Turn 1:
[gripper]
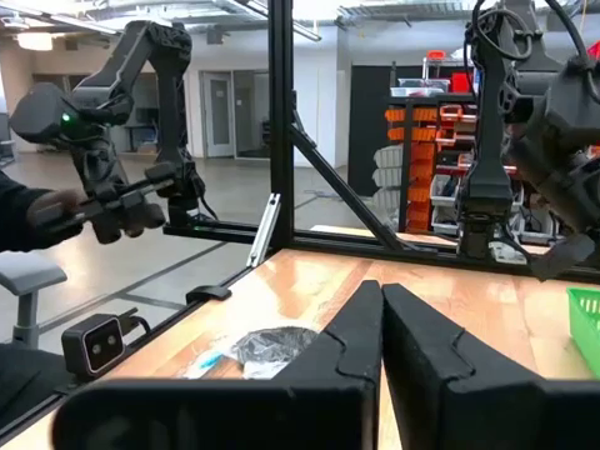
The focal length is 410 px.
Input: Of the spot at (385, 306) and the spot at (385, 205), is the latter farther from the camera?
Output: yes
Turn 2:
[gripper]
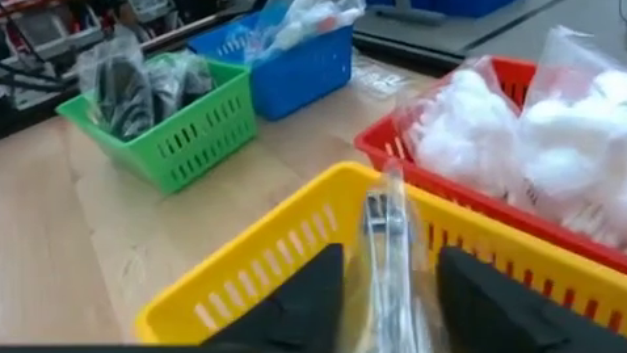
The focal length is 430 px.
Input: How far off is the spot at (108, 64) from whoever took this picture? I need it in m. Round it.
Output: approx. 0.3 m
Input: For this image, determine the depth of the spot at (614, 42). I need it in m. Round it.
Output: approx. 2.0 m
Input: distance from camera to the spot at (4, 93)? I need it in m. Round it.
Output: approx. 0.5 m
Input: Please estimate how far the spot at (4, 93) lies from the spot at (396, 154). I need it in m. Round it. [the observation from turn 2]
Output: approx. 0.5 m
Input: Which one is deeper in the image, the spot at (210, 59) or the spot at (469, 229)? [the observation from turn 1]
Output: the spot at (210, 59)
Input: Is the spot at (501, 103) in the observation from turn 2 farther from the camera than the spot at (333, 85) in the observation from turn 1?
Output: no
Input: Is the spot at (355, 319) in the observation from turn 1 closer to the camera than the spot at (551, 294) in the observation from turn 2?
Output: yes
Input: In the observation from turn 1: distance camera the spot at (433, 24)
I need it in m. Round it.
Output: approx. 4.4 m
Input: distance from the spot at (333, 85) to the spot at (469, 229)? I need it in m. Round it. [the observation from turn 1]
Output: approx. 4.3 m
